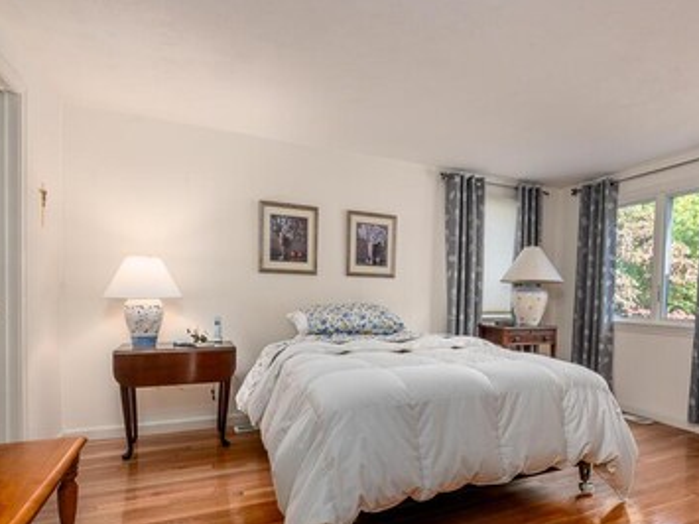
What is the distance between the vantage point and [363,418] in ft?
5.51

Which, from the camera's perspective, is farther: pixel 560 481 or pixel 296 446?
pixel 560 481

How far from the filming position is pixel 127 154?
3.63 meters

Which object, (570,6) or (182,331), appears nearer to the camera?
(570,6)

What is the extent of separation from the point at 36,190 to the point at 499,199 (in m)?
3.58

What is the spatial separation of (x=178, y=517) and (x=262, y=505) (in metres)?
0.36

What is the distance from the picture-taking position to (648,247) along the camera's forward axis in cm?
369

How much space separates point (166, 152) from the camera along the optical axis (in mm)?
3703

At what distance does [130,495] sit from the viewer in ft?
7.88

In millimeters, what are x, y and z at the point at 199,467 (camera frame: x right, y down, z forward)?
(-828, 1209, 2750)

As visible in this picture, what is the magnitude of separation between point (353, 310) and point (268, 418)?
147cm

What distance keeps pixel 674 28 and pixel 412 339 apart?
2.16 metres

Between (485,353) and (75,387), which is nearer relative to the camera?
(485,353)

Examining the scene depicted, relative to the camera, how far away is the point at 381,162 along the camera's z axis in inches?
164

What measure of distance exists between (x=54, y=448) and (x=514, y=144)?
131 inches

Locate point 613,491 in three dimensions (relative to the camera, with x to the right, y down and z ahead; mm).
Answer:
(1411, 1223, 2108)

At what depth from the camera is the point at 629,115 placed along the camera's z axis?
282 centimetres

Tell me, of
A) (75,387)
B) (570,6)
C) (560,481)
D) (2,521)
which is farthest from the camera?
(75,387)

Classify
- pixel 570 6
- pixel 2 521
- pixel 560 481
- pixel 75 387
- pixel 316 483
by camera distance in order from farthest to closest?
pixel 75 387
pixel 560 481
pixel 570 6
pixel 316 483
pixel 2 521

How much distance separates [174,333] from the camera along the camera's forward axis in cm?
363

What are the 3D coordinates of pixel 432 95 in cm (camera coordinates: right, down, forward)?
(54, -98, 286)

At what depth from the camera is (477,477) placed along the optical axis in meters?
1.80

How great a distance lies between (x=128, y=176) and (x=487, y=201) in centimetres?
300
